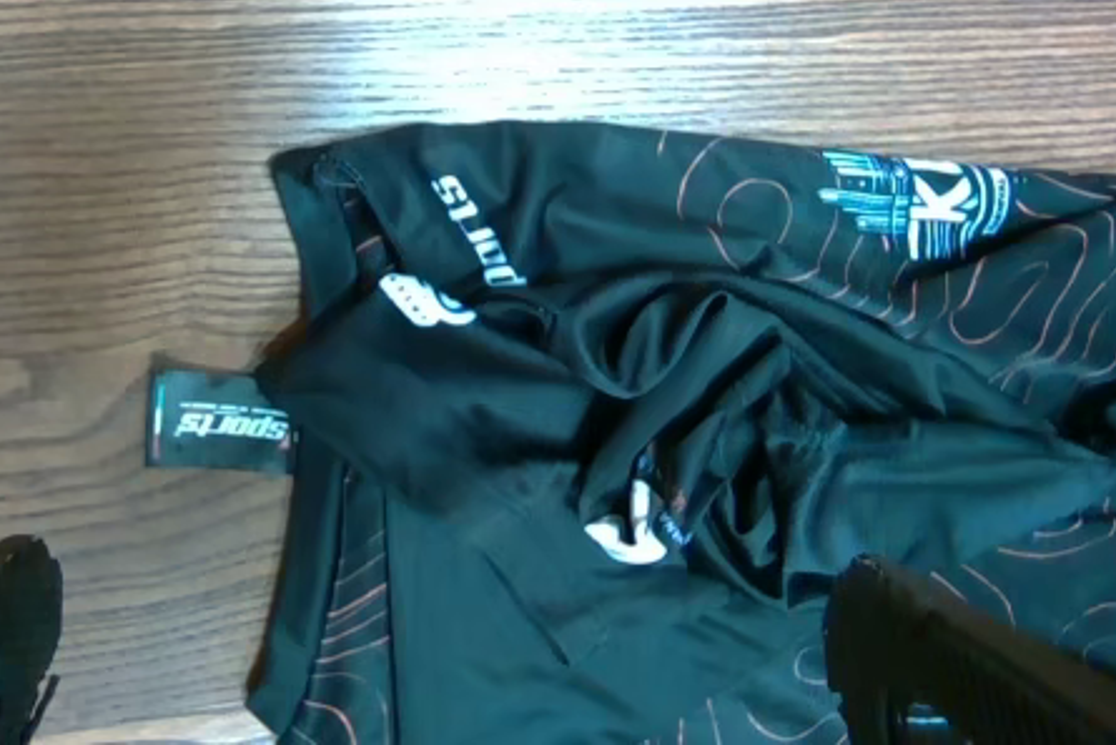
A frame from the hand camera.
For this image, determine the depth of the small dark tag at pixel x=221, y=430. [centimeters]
24.6
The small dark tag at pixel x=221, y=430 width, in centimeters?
2.9
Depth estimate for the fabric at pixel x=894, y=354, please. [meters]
0.257
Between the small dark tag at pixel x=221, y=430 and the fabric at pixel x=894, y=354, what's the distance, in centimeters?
21.1
